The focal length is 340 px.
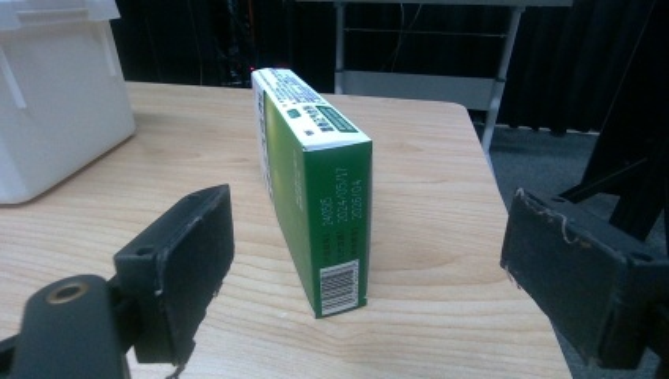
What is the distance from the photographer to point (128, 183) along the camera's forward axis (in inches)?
11.19

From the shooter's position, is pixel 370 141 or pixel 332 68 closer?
pixel 370 141

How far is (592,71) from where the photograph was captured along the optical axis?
178.1 cm

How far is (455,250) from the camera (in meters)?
0.215

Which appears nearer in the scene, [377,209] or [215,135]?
[377,209]

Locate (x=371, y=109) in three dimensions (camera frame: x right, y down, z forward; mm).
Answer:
(51, -108, 469)

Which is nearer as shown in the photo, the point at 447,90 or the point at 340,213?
the point at 340,213

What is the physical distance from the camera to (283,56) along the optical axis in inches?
75.11

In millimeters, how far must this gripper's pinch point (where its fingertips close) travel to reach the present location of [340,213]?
31

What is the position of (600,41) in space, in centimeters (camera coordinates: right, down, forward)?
(134.1, -74.1, 171.3)

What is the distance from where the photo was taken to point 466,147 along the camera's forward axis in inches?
14.02

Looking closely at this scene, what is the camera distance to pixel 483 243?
0.726 feet

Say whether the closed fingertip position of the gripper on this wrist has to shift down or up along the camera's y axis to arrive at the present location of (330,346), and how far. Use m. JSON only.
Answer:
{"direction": "down", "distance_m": 0.066}

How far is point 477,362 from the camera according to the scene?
0.150 m

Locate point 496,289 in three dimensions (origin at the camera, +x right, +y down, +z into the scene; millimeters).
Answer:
(89, 55, 187)

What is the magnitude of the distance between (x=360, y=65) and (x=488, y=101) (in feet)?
2.146

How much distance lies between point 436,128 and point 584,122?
1992mm

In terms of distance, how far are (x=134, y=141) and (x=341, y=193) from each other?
12.47 inches

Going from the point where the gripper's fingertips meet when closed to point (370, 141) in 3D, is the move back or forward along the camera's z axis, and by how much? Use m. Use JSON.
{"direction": "forward", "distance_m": 0.019}

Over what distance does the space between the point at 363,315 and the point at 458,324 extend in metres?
0.046

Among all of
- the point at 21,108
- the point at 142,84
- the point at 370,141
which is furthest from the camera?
the point at 142,84

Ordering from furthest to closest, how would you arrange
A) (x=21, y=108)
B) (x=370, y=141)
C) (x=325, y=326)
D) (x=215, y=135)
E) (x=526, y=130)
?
(x=526, y=130), (x=215, y=135), (x=21, y=108), (x=325, y=326), (x=370, y=141)

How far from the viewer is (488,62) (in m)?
1.736

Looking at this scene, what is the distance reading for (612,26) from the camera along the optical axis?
5.502 ft

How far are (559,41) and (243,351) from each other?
216.7cm

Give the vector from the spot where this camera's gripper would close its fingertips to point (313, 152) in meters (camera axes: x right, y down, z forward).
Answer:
(-0.016, -0.020, 0.013)

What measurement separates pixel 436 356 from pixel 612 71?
2.237 metres
